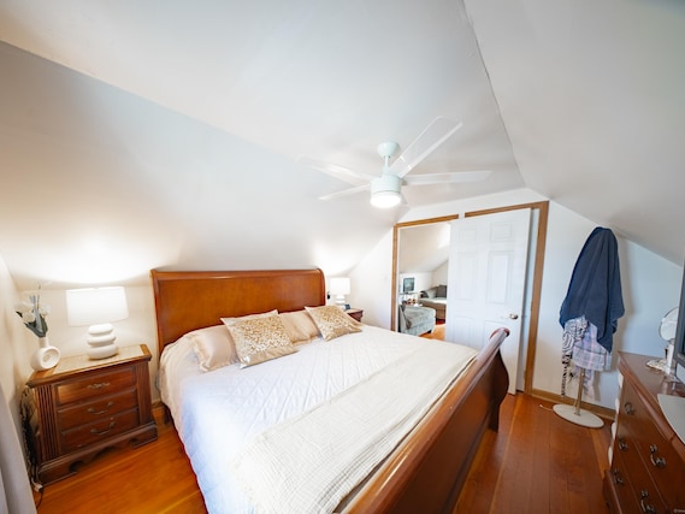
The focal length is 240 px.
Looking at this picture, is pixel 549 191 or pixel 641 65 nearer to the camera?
pixel 641 65

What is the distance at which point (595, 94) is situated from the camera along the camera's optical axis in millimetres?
904

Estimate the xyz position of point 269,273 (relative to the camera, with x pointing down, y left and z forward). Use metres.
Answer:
(0.21, 0.92, 2.88)

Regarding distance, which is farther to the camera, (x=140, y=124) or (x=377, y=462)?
(x=140, y=124)

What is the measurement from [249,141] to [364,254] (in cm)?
269

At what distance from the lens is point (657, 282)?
7.21ft

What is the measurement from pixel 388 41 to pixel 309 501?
1643 millimetres

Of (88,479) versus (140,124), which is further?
(88,479)

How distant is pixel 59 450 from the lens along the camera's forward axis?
1502mm

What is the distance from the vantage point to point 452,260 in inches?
122

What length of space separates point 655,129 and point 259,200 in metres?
2.21

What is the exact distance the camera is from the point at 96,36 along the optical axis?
846mm

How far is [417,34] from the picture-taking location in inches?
35.8

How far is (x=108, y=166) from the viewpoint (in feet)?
4.47

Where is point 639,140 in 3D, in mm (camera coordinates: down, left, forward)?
(-465, -1177, 1020)

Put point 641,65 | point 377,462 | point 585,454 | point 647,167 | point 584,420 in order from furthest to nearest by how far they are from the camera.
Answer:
point 584,420
point 585,454
point 647,167
point 377,462
point 641,65

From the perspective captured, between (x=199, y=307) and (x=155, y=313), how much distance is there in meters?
0.35

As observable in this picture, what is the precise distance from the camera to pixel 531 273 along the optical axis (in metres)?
2.68

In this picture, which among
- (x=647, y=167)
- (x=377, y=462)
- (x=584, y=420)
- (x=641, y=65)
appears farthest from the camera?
(x=584, y=420)

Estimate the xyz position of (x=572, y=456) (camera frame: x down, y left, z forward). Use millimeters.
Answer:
(1491, -1700, 1878)

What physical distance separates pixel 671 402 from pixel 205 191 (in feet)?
8.93

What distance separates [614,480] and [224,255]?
321 cm

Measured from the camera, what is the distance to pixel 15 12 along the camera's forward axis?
754 mm
